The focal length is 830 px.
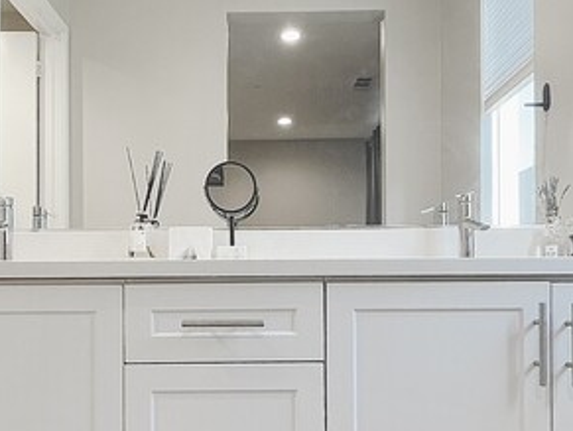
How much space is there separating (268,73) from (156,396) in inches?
40.3

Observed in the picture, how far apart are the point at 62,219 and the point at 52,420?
79cm

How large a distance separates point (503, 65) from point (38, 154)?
4.15 ft

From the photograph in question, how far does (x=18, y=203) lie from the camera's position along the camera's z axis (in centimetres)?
222

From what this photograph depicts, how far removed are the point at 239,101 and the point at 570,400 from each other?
1149 millimetres

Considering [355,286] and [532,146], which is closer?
[355,286]

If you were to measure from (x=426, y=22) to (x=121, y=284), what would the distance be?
46.8 inches

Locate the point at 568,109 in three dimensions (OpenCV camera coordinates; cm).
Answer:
(74, -28, 225)

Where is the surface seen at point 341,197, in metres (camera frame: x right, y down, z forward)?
(0.14, -0.04, 2.21)

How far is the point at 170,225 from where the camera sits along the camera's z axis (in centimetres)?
221

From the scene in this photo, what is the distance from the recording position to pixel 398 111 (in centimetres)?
226

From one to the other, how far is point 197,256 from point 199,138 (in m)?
0.33

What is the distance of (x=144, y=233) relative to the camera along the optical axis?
2.15 m

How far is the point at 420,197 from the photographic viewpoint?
2.24 m

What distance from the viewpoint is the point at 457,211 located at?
223 centimetres

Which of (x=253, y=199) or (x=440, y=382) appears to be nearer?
(x=440, y=382)

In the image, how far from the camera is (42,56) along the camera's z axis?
7.48 ft

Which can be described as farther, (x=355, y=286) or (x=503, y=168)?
(x=503, y=168)

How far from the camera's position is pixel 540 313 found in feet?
5.17

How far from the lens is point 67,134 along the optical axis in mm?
2246

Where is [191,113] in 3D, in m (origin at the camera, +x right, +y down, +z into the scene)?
(-0.25, -0.27, 2.24)
